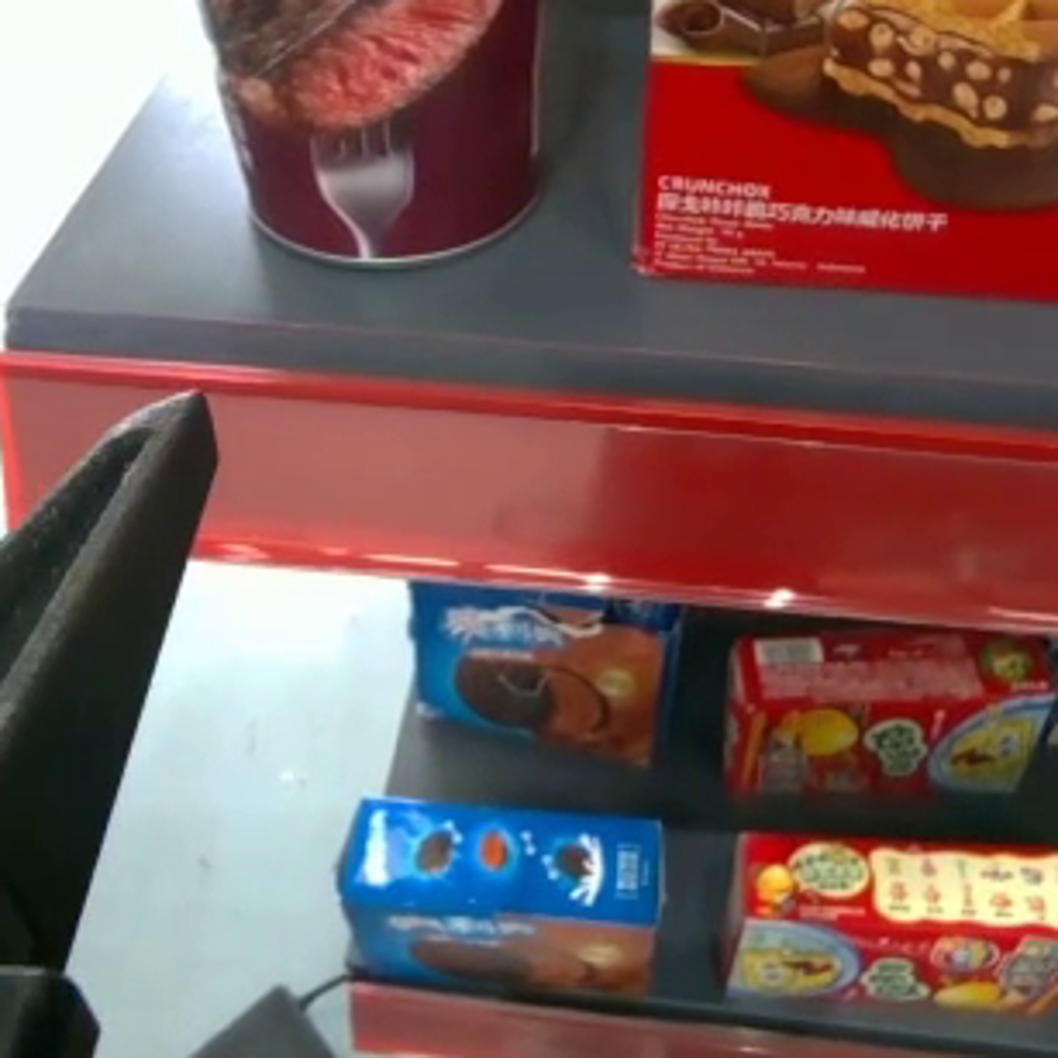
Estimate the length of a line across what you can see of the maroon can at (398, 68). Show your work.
True span ≈ 6.0 cm
Opposite edges: (218, 68), (535, 68)
Apparent span = 535 − 218 = 317 px
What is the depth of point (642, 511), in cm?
22.0
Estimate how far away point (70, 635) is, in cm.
9.2
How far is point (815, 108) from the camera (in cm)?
19.8
